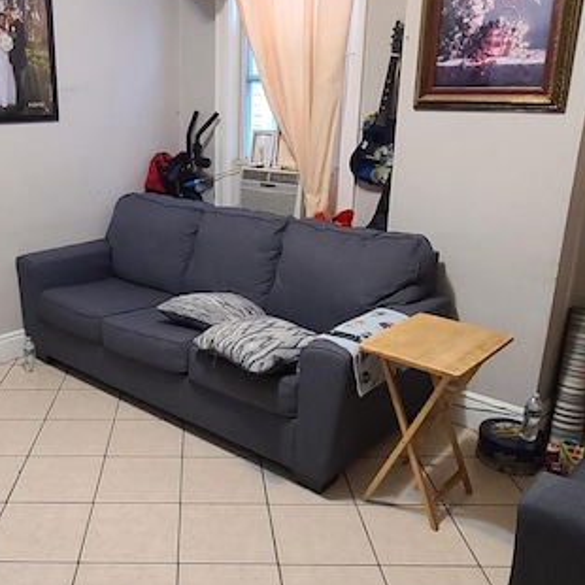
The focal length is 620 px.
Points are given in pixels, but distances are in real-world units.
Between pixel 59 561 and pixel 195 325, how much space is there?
43.5 inches

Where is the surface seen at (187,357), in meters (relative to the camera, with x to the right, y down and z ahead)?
(-0.45, 0.27, 2.60)

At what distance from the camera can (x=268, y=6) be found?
3382 mm

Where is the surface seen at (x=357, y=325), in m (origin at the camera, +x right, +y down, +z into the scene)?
(0.23, 0.12, 2.39)

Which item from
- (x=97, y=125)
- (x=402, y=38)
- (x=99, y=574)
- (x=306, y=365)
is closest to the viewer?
(x=99, y=574)

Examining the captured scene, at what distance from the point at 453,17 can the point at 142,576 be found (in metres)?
2.43

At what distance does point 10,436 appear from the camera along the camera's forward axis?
2.64 metres

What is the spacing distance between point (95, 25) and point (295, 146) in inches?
53.0

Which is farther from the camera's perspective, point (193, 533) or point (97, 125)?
point (97, 125)

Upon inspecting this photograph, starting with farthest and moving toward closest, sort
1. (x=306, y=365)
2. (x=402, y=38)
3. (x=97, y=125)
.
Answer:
1. (x=97, y=125)
2. (x=402, y=38)
3. (x=306, y=365)

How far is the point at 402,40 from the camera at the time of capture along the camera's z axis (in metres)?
2.98

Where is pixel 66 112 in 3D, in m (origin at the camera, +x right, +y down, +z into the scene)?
(-1.29, -1.03, 3.36)

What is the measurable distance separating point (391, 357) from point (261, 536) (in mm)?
762

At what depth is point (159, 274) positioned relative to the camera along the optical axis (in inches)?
131

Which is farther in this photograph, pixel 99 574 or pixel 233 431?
pixel 233 431

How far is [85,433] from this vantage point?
272 cm

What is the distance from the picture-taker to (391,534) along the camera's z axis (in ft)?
7.38

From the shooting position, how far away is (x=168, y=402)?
2.74 meters

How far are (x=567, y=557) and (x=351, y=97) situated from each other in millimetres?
2413

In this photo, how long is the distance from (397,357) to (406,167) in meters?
1.16

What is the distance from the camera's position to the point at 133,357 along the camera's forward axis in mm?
2771

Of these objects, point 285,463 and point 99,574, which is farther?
point 285,463

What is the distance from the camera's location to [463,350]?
7.15ft
